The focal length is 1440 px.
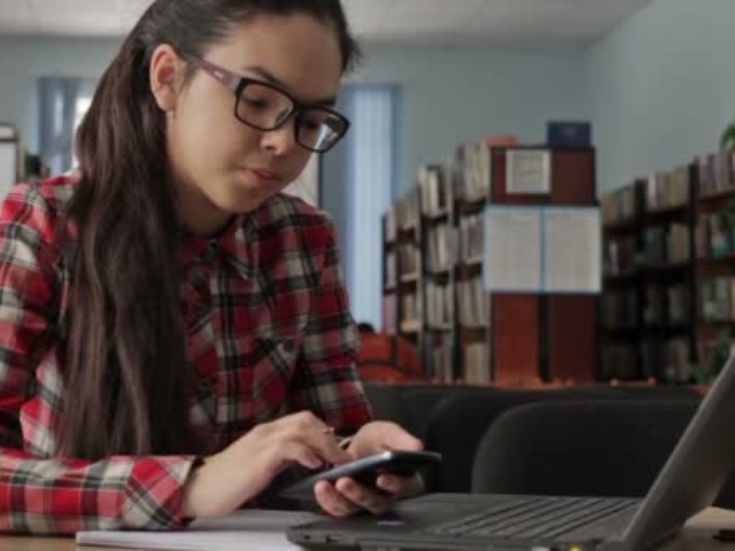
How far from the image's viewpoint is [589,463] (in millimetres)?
1528

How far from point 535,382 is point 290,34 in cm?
572

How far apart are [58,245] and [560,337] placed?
663 centimetres

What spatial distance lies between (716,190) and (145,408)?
8239mm

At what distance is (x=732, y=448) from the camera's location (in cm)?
101

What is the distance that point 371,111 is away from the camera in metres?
13.4

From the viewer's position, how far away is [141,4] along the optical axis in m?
1.62

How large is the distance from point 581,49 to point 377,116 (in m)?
1.99

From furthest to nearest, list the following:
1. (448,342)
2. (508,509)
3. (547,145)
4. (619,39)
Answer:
(619,39)
(448,342)
(547,145)
(508,509)

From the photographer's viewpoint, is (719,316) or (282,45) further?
(719,316)

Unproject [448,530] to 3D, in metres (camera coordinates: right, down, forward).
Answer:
(0.05, 0.16, 0.90)

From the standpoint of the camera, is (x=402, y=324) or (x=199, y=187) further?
(x=402, y=324)

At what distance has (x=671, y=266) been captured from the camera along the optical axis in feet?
32.9

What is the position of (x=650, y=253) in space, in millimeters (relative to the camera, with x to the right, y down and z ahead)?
(2025, -156, 10332)

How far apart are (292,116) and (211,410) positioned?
343 mm

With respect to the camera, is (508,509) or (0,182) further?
(0,182)

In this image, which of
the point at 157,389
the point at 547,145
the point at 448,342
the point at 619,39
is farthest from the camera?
the point at 619,39

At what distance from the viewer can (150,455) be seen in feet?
4.23

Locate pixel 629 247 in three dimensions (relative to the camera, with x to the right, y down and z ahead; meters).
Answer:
(1.98, -0.21, 10.92)

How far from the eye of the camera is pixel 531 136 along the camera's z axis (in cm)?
1327

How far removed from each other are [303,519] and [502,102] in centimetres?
1248

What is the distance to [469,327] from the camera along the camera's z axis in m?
9.63

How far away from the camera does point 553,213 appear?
7.47m
